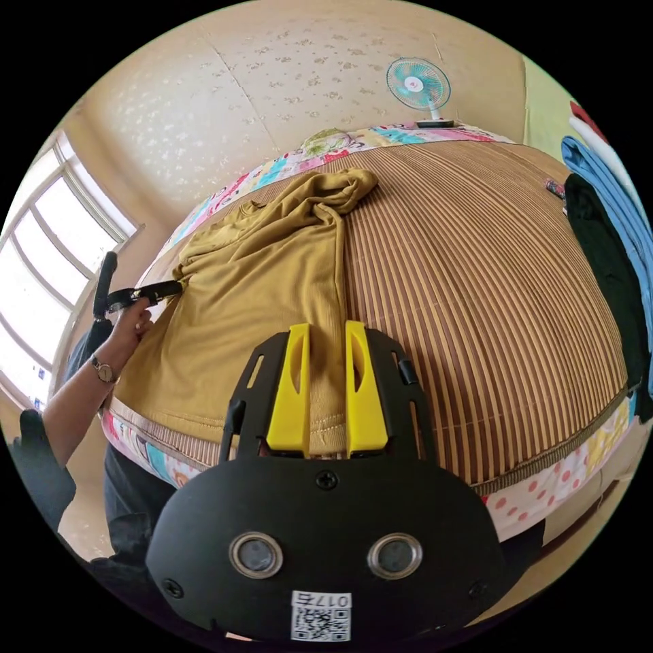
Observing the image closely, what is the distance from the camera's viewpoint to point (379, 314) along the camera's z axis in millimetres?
160

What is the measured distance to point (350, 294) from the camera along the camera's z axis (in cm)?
18.4

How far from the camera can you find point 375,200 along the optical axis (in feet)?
0.861

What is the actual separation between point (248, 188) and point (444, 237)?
0.925 metres

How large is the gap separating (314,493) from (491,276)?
0.210 metres

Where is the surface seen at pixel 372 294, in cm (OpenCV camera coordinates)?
(4.2, -3.7, 17.4)

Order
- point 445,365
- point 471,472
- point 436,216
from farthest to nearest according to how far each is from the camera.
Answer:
point 436,216 > point 445,365 > point 471,472

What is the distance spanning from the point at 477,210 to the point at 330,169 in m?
0.454

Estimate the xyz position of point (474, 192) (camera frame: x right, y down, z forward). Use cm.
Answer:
(24.2, -23.2, 20.4)

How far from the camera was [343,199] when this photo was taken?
0.247 m

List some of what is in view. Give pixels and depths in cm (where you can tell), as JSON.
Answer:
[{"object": "small teal fan", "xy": [417, 81]}, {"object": "striped bamboo mat", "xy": [490, 286], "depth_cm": 13.3}]

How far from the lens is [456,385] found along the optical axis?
11.1 centimetres

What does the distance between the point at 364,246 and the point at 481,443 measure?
0.725 feet

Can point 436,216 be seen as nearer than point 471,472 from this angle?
No

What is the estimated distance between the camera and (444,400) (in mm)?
109

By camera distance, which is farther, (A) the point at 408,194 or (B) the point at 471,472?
(A) the point at 408,194

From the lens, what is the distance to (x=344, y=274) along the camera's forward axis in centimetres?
20.0

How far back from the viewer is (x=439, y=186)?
0.770 feet
